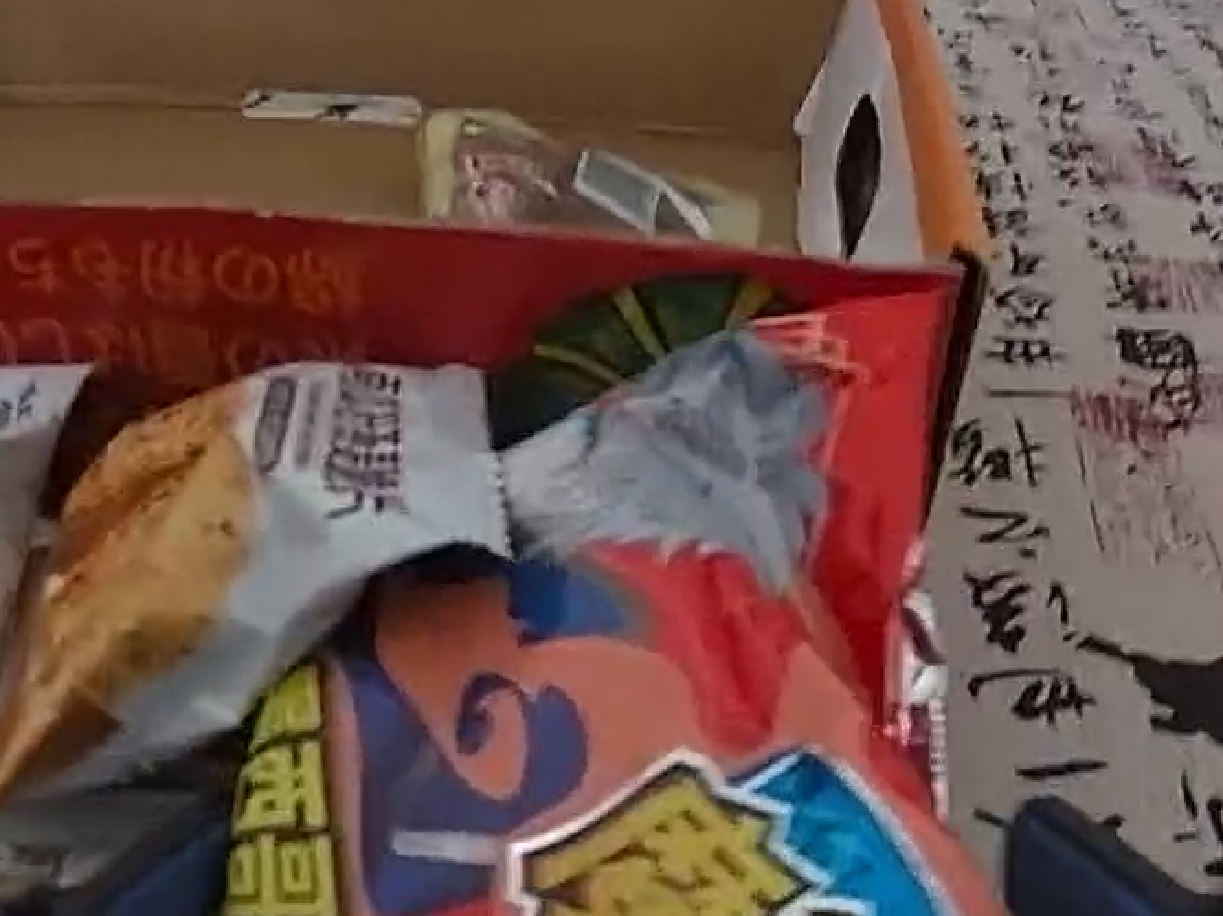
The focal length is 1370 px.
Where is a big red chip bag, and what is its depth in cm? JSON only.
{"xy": [592, 880], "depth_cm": 11.2}
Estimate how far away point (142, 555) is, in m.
0.158
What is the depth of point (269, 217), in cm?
18.8
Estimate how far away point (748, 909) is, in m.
0.108
